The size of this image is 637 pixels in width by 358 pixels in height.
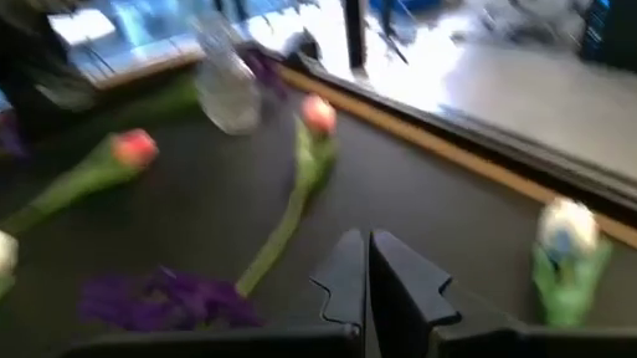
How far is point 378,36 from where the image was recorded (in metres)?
3.456

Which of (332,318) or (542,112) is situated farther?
(542,112)

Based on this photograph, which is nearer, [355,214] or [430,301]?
[430,301]

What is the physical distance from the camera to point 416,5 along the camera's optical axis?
3850 mm

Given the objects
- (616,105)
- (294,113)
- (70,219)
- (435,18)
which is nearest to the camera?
(70,219)

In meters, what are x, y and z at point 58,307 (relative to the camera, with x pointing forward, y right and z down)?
(0.335, -0.211, 0.105)

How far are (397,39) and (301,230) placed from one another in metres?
3.419

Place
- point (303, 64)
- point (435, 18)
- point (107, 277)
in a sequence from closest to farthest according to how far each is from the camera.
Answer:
point (107, 277) < point (303, 64) < point (435, 18)

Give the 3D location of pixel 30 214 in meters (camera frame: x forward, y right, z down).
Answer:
(0.440, -0.306, 0.038)

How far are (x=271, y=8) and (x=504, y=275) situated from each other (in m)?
3.846

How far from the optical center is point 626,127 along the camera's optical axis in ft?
6.751

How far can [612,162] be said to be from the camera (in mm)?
1853

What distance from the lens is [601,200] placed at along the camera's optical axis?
1.103ft

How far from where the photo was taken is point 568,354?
1.38 inches

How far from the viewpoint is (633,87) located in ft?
7.777

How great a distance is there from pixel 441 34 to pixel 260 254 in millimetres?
3573

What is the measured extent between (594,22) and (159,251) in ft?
10.209

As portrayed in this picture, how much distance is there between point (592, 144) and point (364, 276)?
7.752 ft

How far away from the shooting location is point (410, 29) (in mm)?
3646

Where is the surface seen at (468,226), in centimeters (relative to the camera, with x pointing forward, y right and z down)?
(35.3, 13.4, 4.3)

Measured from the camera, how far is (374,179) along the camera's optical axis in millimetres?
425

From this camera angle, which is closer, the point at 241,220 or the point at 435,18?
the point at 241,220

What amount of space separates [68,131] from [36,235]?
0.233 m
